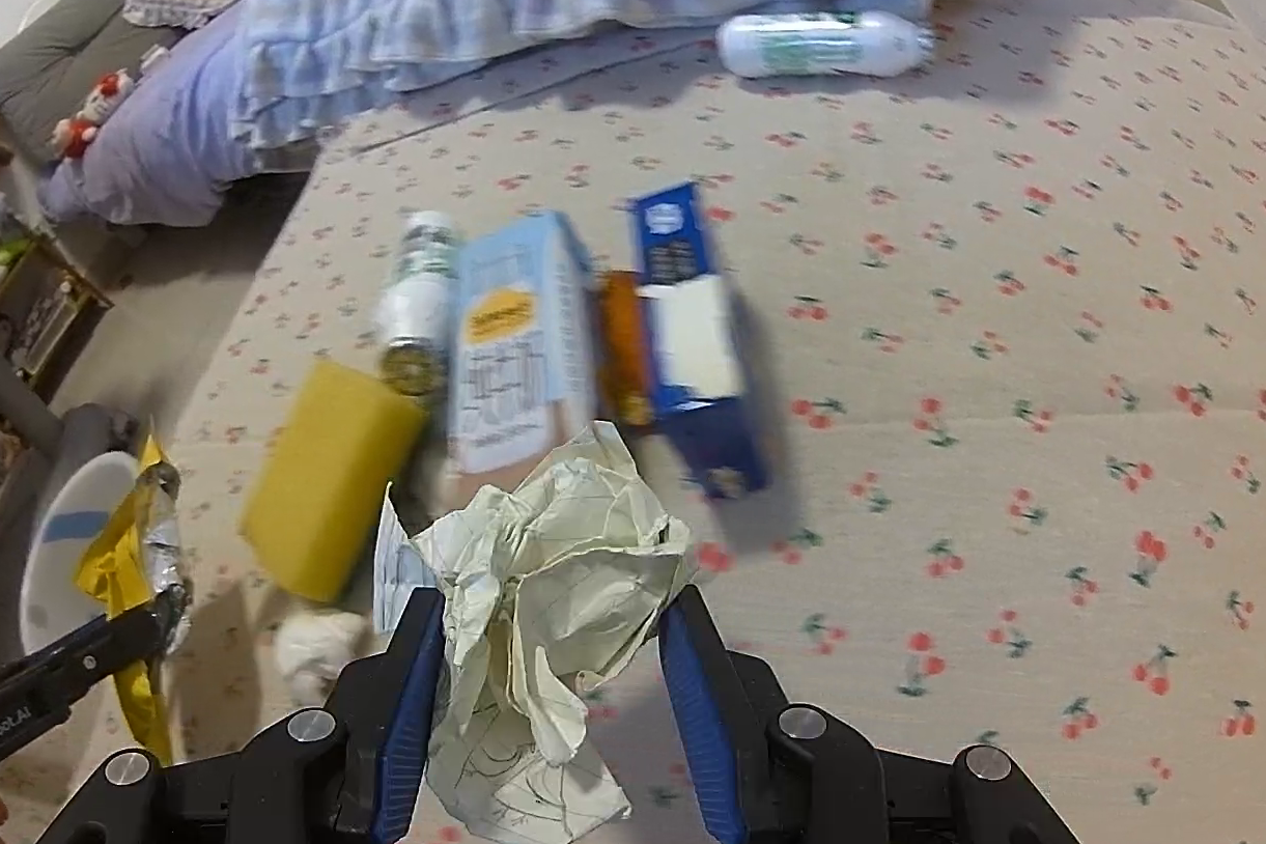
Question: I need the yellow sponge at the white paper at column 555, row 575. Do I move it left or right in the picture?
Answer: right

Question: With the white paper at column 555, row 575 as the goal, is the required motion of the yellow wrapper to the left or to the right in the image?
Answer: right

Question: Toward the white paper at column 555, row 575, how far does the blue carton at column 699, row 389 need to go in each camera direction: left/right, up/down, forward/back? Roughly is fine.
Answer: left by 1 inch, down by 1 inch, back by 2 inches

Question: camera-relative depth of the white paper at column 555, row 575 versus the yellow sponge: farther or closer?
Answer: closer

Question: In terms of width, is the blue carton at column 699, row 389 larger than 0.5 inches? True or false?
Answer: true

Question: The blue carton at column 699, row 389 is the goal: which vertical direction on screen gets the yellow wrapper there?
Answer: up

